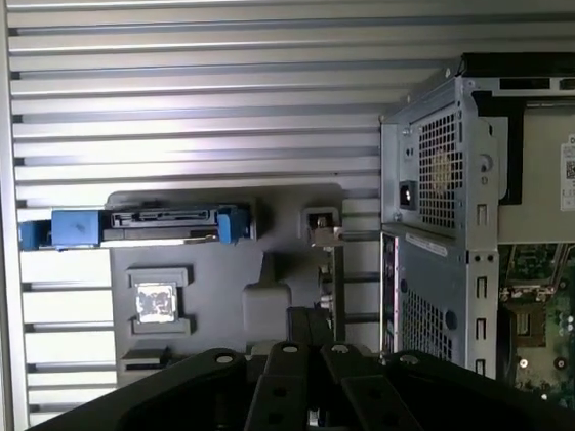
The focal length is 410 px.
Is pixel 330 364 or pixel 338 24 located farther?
pixel 338 24

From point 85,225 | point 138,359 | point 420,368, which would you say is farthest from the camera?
point 138,359

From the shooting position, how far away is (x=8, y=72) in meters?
0.36

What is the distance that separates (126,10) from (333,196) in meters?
0.26

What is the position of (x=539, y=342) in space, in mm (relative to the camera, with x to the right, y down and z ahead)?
(234, 118, 379)

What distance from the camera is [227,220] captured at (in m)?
0.21

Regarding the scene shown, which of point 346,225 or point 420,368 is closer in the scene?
point 420,368

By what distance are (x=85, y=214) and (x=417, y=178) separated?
23.5 cm

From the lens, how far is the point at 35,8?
0.36 m

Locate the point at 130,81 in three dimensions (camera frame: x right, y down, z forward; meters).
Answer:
(-0.144, -0.124, 0.366)

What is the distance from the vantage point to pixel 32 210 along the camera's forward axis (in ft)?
1.22

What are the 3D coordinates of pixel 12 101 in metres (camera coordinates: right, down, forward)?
(-0.255, -0.106, 0.365)

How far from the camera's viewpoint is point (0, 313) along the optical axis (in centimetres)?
37.7

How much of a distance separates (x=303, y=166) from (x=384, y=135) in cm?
7.8

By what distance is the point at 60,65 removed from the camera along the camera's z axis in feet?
1.19

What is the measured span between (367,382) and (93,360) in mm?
367

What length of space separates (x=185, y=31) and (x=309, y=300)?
0.893 ft

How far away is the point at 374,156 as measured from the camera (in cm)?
37.7

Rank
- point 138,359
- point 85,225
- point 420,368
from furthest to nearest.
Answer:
point 138,359
point 85,225
point 420,368

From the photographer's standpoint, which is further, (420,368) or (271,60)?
(271,60)

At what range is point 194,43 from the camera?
366mm

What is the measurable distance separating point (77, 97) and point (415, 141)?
11.93 inches

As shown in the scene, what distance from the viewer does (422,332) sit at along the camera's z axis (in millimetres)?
274
